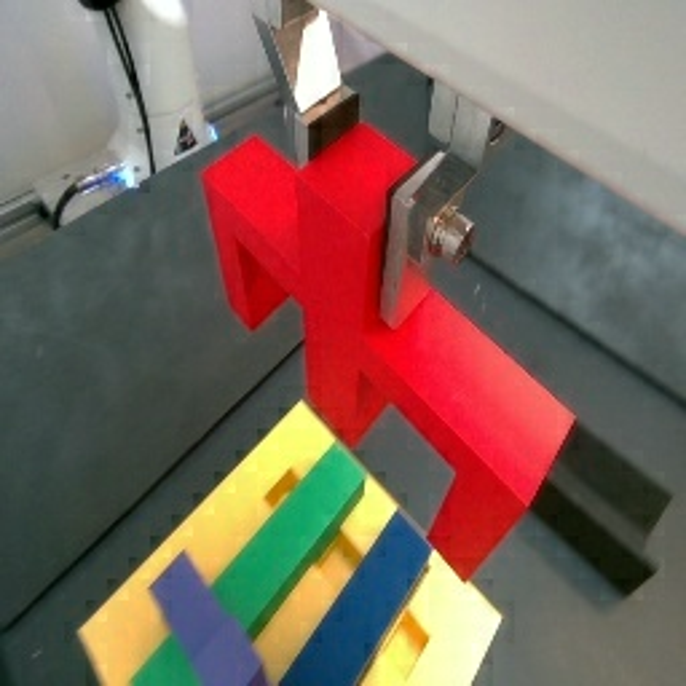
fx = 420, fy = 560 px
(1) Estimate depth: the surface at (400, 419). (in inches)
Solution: 19.3
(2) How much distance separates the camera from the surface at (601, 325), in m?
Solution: 0.557
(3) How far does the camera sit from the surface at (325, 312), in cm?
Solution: 15.2
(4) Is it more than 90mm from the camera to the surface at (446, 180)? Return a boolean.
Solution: true
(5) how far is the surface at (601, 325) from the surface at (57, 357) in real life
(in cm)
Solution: 63.7
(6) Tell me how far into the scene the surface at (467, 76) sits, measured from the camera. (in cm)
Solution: 7.2
